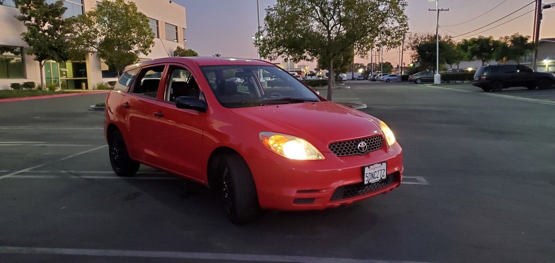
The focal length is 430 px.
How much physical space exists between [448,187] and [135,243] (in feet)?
12.9

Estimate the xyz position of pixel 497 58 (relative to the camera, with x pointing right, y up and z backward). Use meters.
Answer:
(25.72, 8.54, -50.19)

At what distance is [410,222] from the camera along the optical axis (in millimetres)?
4312

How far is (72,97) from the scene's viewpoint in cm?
2845

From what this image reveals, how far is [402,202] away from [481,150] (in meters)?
4.00

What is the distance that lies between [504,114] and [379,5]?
20.6ft

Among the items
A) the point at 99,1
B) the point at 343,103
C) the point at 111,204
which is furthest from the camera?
the point at 99,1

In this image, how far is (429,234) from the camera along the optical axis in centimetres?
399

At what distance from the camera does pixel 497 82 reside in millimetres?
26828

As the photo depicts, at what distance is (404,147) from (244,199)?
5.40 meters

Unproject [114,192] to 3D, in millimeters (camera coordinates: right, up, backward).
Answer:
(-2082, -782, -5496)

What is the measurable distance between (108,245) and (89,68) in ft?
133

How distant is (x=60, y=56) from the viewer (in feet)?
110

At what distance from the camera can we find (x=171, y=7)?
57.7m

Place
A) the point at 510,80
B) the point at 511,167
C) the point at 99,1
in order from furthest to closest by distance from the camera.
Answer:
the point at 99,1, the point at 510,80, the point at 511,167

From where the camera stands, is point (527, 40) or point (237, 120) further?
point (527, 40)

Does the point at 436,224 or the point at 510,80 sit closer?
the point at 436,224

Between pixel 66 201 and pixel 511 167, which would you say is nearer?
pixel 66 201

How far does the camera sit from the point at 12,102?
80.4 ft

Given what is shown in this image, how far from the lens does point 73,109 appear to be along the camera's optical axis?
1886 centimetres

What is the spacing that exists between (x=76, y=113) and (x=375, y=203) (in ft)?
49.1

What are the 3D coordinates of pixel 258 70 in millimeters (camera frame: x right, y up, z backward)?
(-246, 775, -5410)

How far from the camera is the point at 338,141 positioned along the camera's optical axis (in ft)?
12.7
